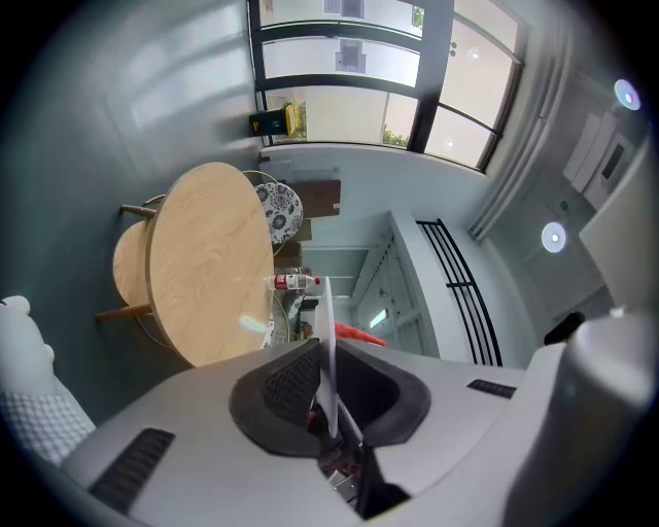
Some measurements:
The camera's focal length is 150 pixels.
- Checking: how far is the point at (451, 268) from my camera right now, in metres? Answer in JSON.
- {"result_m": 2.311}
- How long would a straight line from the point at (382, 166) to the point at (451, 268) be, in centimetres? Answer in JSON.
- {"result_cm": 209.8}
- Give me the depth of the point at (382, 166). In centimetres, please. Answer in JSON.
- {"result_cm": 217.8}
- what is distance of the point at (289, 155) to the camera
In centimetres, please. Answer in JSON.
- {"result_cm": 203.8}
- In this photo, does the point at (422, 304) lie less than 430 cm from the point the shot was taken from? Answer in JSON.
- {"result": true}
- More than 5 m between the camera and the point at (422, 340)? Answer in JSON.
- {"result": false}
